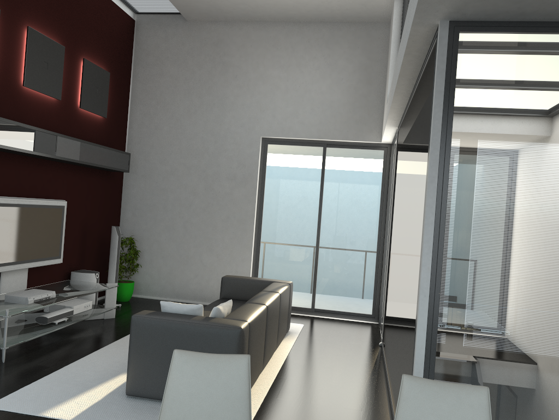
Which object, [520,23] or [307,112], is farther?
[307,112]

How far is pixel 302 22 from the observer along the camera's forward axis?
24.5 feet

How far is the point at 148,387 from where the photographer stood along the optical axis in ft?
12.3

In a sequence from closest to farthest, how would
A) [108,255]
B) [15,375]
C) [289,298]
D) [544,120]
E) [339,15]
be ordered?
[544,120], [15,375], [289,298], [339,15], [108,255]

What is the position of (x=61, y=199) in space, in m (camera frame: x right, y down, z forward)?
(-2.86, -0.13, 6.37)

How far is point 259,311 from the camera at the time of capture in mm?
4309

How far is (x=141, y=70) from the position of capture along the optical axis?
26.0 ft

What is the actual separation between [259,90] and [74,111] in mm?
2724

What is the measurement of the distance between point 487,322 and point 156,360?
242 centimetres

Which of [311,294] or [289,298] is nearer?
[289,298]

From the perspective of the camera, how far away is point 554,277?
262 cm

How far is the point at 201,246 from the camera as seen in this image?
770cm

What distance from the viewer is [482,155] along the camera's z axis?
2695 mm

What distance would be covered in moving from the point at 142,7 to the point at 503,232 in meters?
6.94

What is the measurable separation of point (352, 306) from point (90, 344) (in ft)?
12.7

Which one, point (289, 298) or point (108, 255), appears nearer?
point (289, 298)

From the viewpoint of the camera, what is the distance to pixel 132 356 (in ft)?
12.4

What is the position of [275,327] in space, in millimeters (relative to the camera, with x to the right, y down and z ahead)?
(-38, 1248, 5160)

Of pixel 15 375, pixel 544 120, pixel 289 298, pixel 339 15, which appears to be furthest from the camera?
pixel 339 15

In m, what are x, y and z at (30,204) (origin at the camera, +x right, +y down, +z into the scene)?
(-2.82, -0.07, 5.49)

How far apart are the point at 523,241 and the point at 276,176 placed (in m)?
5.20

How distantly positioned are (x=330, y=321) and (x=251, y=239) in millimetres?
1725

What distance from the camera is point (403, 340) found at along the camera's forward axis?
3.52m
